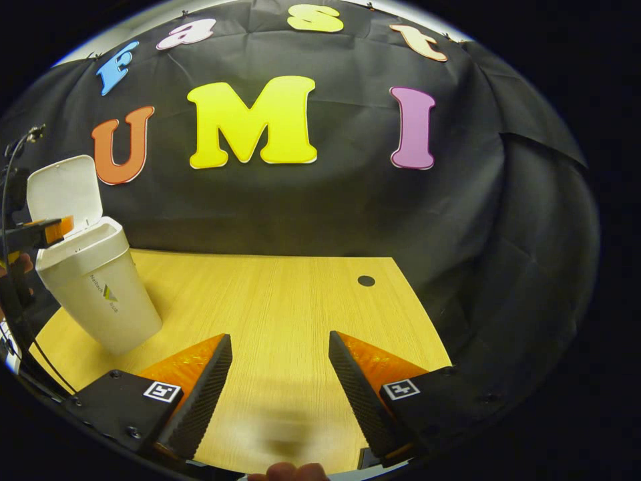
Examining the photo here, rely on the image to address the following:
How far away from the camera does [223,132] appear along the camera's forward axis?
468 millimetres

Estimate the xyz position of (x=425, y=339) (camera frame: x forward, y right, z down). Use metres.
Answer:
(0.421, 0.269, 0.263)

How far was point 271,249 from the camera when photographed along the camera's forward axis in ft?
2.262

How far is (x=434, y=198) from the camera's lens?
61.8 cm

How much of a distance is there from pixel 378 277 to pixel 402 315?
185 millimetres

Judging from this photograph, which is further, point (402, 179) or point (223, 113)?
point (402, 179)

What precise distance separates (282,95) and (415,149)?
16.06 inches

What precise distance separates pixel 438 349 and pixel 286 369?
354 mm

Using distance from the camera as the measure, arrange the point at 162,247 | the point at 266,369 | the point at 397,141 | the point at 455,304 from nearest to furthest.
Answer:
1. the point at 266,369
2. the point at 397,141
3. the point at 162,247
4. the point at 455,304

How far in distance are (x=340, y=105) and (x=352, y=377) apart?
24.54 inches

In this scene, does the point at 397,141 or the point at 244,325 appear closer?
the point at 244,325

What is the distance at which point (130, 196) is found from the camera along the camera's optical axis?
488 millimetres

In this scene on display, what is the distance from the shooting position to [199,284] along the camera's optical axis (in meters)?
0.537

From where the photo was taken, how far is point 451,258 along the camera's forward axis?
731mm

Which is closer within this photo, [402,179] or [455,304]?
[402,179]

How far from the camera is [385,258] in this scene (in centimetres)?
77.3

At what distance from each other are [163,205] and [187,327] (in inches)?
17.66

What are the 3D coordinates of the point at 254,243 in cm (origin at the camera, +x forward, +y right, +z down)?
(66.9, -21.5, 1.1)

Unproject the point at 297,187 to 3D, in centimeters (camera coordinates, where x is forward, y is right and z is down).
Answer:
(57.6, -6.0, -16.8)

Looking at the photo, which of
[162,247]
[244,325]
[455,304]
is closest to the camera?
[244,325]

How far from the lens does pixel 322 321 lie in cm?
47.8

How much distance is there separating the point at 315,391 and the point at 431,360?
0.268 metres

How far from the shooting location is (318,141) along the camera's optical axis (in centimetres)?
51.3
